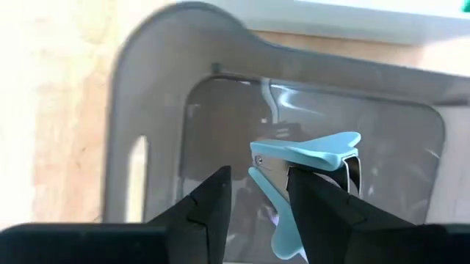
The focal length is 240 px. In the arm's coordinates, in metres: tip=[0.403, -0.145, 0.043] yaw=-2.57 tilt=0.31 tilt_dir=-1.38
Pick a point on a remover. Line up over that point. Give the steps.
Remover: at (305, 158)
Spot straight below the gripper: (255, 170)
Error right in the image ≈ 0.015 m
Error up in the image ≈ 0.009 m
Image right, in the arm's axes = (cos(yaw), sin(yaw)) = (cos(-2.57), sin(-2.57)) = (-0.841, -0.541)
Image up, in the arm's axes = (-sin(yaw), cos(yaw)) = (0.541, -0.841)
Move = error right * image right + error up * image up = 0.015 * (-0.841, -0.541) + 0.009 * (0.541, -0.841) = (-0.008, -0.016) m
Goal = tip + move = (0.403, -0.145) + (-0.008, -0.016) = (0.395, -0.161) m
Length of the move = sqrt((-0.008)^2 + (-0.016)^2) = 0.018 m
Lined up to begin with (within 0.02 m)? 0.018 < 0.02, so yes
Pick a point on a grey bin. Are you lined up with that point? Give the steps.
Grey bin: at (147, 95)
Spot straight below the gripper: (255, 170)
Error right in the image ≈ -0.060 m
Error up in the image ≈ 0.038 m
Image right, in the arm's axes = (cos(yaw), sin(yaw)) = (cos(-2.57), sin(-2.57)) = (-0.841, -0.541)
Image up, in the arm's axes = (-sin(yaw), cos(yaw)) = (0.541, -0.841)
Move = error right * image right + error up * image up = -0.060 * (-0.841, -0.541) + 0.038 * (0.541, -0.841) = (0.071, 0.001) m
Goal = tip + move = (0.403, -0.145) + (0.071, 0.001) = (0.474, -0.144) m
Length of the move = sqrt(0.071^2 + 0.001^2) = 0.071 m
Lined up (within 0.02 m)? 0.071 >= 0.02, so no
